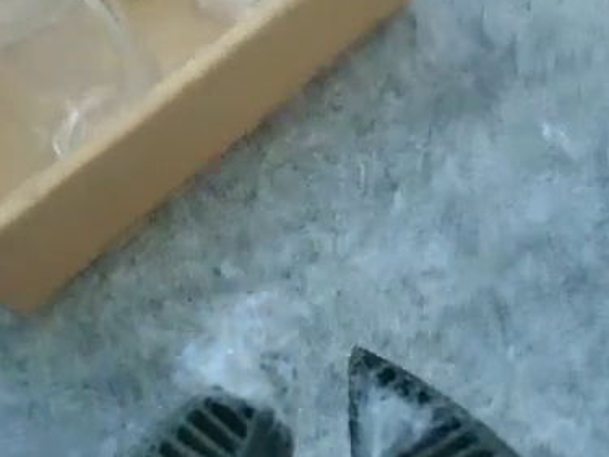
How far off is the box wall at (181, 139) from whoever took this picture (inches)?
I'd say 7.4 inches.

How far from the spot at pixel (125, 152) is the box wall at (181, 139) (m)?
Best guess: 0.017 metres.

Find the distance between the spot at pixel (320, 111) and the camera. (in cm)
Roughly 21.6 centimetres from the viewpoint.

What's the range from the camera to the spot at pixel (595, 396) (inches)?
It's 6.8 inches away.

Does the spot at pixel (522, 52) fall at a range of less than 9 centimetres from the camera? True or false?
False

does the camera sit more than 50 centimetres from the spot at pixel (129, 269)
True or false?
False

